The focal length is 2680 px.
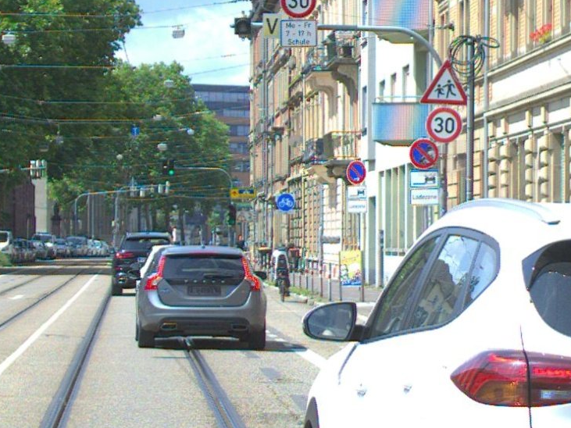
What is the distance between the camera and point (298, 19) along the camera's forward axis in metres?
43.3

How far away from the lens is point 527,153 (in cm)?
5374

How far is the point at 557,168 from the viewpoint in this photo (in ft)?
165

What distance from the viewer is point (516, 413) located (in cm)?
725

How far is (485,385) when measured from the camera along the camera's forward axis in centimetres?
765
